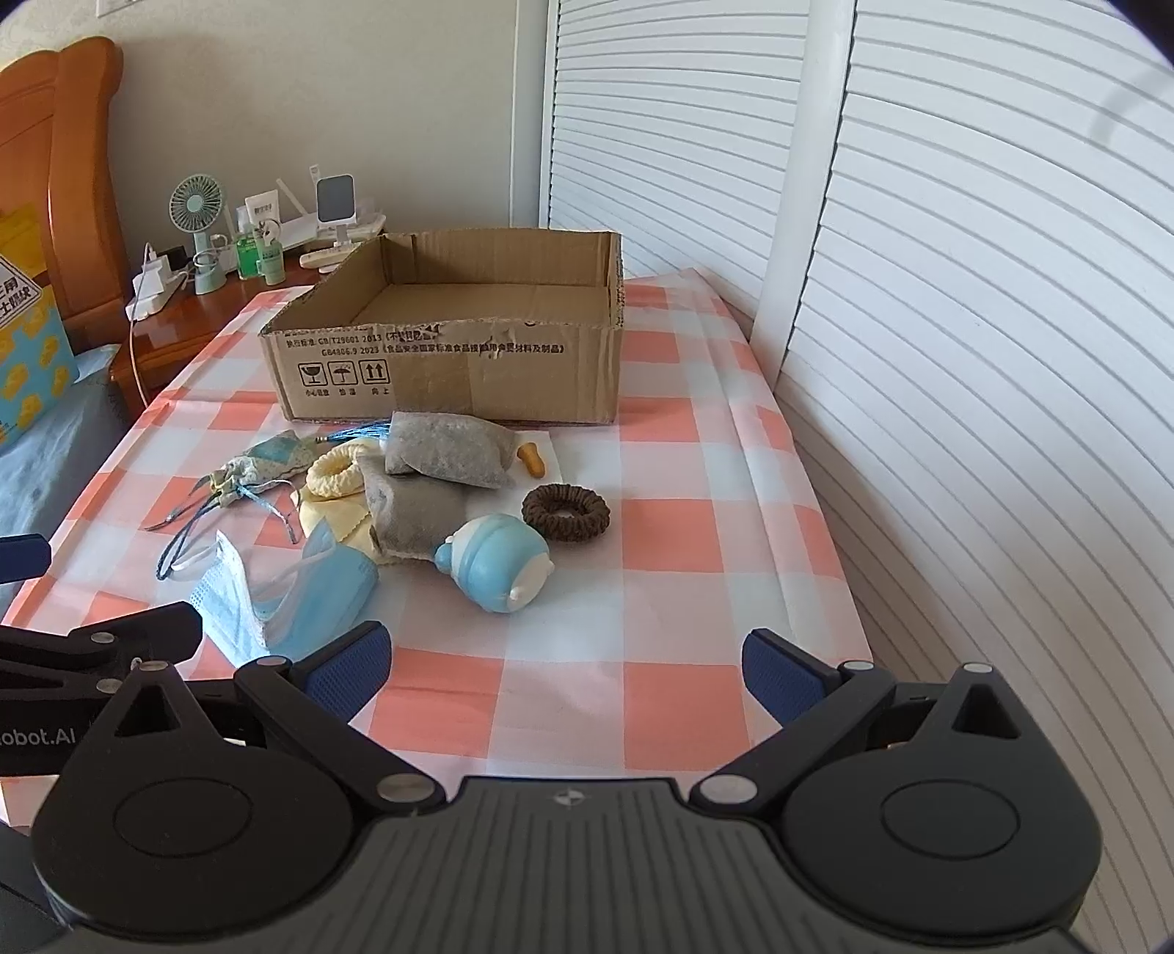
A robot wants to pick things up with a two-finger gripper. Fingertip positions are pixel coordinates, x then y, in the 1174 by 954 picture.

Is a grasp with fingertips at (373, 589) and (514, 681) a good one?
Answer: No

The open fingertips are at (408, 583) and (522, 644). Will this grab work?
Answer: No

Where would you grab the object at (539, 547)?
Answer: [[427, 564], [564, 590]]

